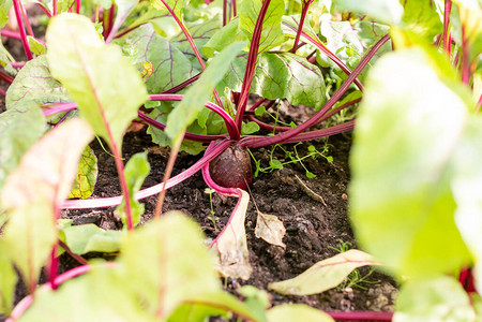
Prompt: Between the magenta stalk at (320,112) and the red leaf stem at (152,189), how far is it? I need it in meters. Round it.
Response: about 0.22 meters

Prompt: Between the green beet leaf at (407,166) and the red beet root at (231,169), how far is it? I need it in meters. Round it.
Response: about 0.33 meters

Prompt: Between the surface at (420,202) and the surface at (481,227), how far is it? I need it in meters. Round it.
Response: about 0.05 meters

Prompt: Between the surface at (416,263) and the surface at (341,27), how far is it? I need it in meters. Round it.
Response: about 0.44 meters

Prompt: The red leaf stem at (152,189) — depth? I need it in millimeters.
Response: about 714 millimeters

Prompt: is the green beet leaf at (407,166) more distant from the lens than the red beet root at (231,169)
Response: no

